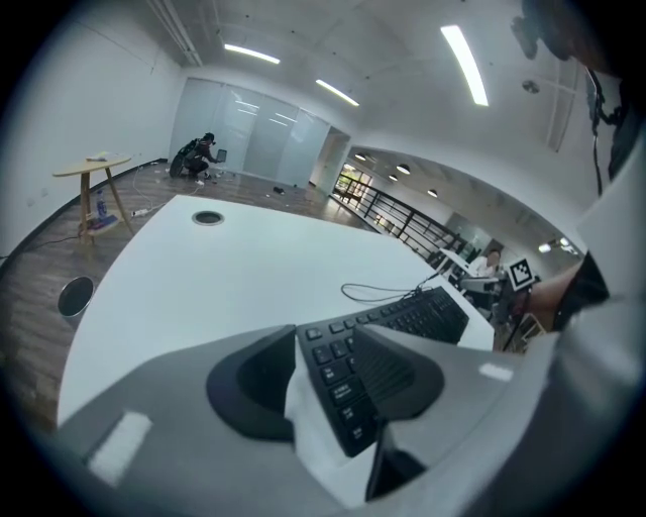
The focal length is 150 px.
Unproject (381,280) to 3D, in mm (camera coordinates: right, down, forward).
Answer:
(125, 57, 327)

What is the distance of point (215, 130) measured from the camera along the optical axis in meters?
2.664

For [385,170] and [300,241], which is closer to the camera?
[300,241]

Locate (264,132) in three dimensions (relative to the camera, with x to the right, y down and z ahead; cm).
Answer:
(-158.4, -323.5, 326.2)

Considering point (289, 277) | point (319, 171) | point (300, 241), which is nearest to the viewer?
point (289, 277)

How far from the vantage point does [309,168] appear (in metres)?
4.450

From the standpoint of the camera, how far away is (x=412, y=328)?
0.199m

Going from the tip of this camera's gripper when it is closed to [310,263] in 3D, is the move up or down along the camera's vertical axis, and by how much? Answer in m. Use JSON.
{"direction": "up", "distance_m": 0.038}

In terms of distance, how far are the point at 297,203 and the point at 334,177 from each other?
8.375 feet

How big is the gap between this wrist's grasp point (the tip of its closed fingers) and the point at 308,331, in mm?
53

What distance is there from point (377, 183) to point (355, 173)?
4.128 ft

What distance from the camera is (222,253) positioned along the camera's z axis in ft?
0.665

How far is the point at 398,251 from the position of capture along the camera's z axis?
0.549m

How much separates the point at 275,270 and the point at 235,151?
15.208ft

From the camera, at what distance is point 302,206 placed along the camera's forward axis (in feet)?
10.179

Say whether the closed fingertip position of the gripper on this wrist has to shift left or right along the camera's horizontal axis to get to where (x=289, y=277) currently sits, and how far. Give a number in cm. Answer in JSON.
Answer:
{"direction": "left", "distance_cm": 6.2}

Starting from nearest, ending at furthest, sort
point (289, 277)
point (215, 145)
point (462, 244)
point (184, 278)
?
point (184, 278)
point (289, 277)
point (462, 244)
point (215, 145)

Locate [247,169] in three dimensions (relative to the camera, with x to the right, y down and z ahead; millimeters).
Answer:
(-2122, -2365, 3636)

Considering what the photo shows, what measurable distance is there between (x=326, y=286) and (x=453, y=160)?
3698mm

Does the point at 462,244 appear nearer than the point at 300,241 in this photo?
No

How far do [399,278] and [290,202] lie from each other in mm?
3043

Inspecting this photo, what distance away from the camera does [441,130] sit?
222.8 cm

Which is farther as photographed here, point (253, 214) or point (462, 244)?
point (462, 244)

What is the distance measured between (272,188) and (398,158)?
5.626m

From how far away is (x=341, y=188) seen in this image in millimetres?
5459

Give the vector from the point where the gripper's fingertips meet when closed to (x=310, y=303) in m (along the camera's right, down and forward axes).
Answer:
(-0.028, 0.013, 0.092)

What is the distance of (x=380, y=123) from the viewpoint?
351.8 centimetres
